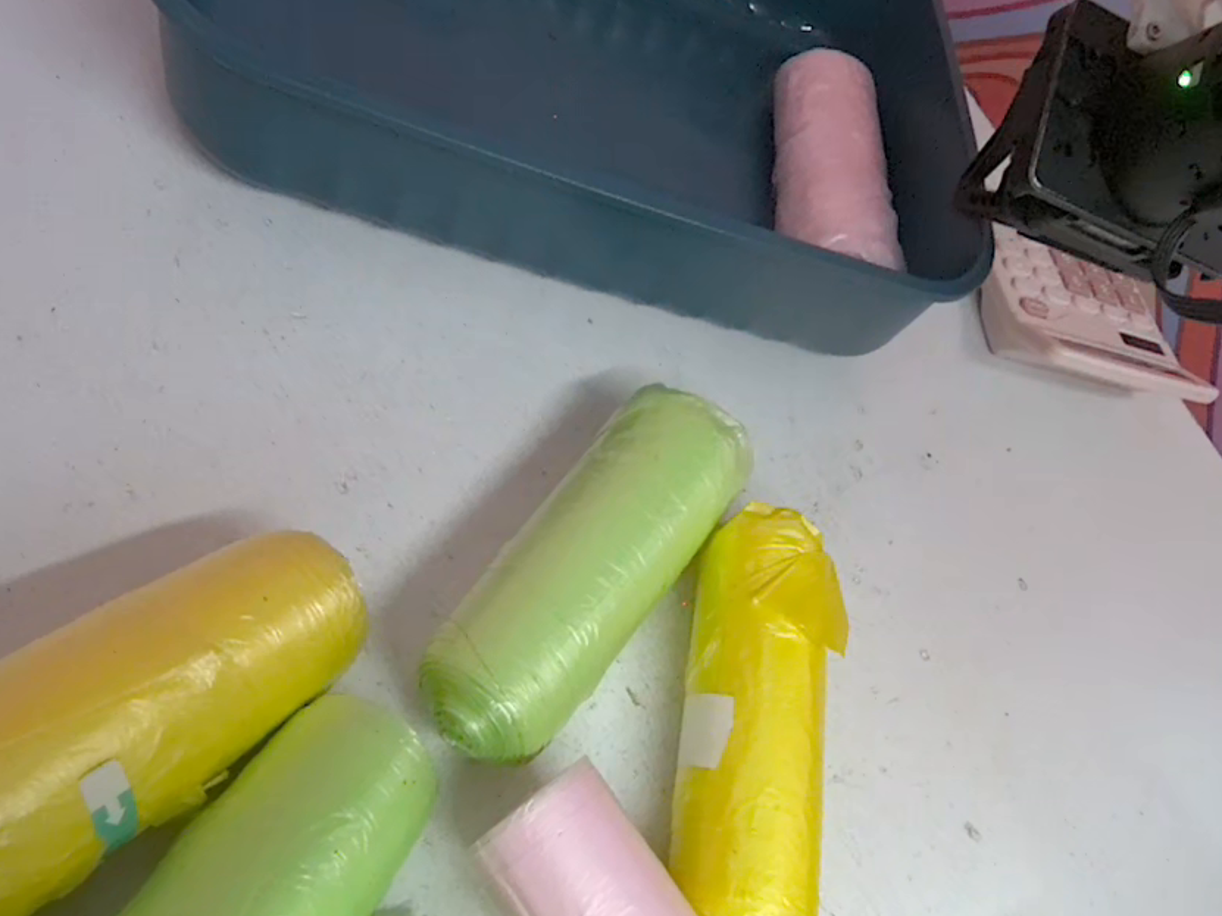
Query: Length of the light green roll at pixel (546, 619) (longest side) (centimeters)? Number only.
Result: 14.9
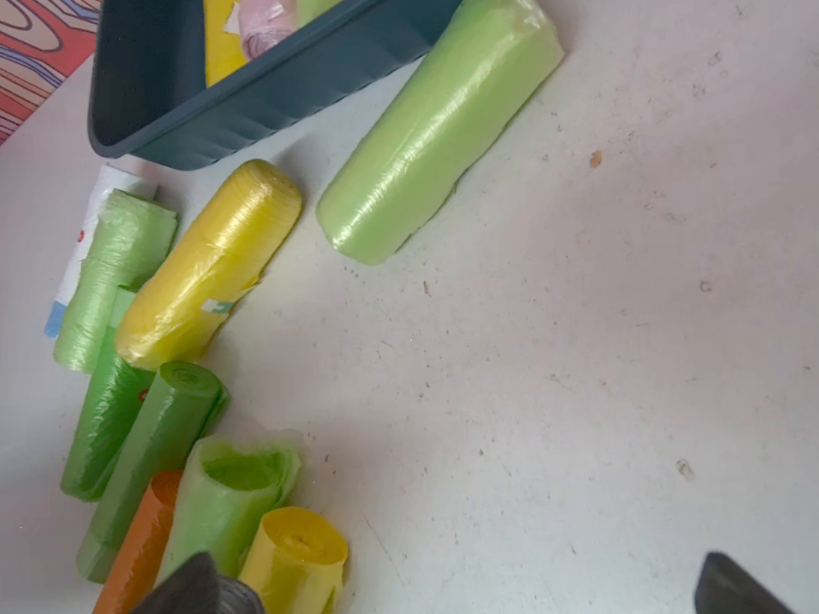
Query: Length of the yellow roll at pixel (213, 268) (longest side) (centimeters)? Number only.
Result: 16.3
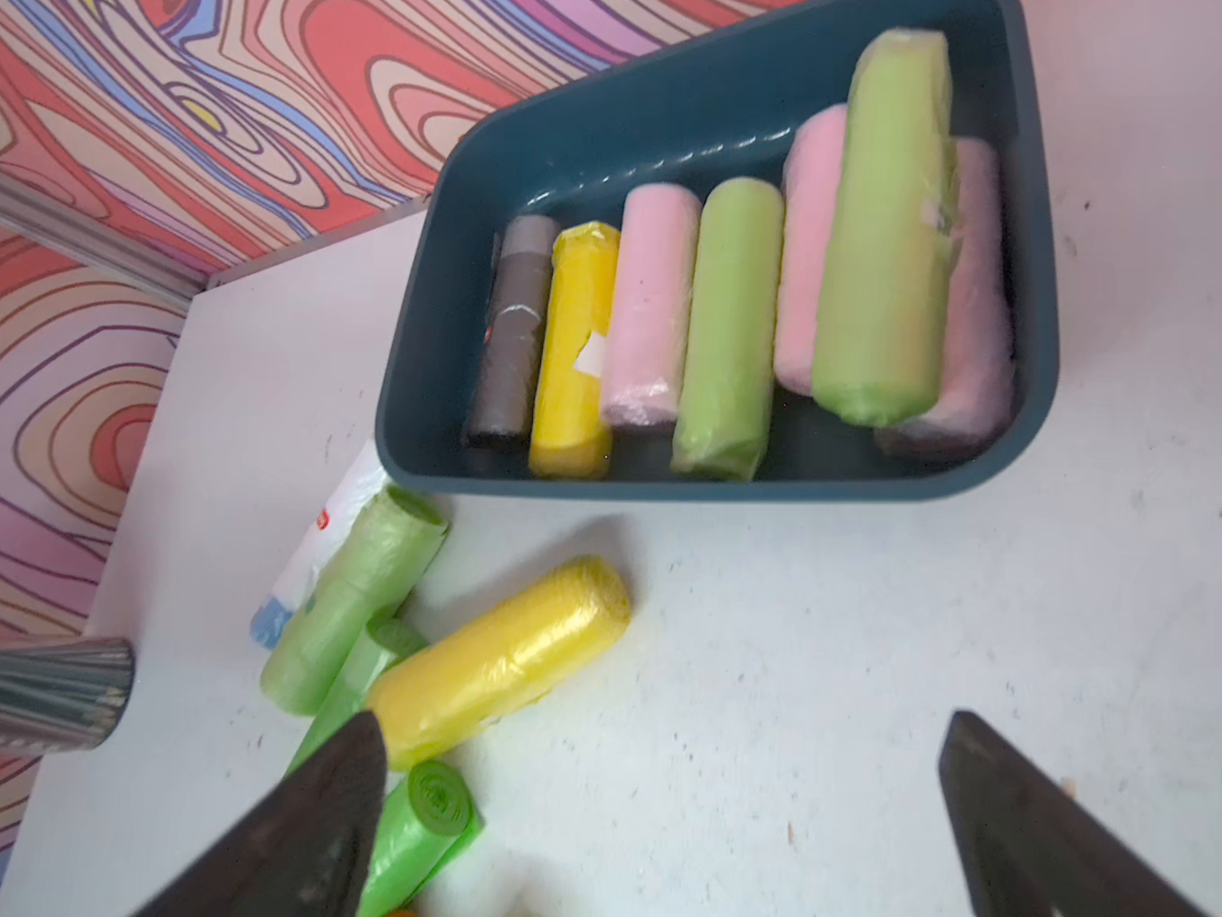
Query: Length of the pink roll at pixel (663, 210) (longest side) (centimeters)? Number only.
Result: 13.4
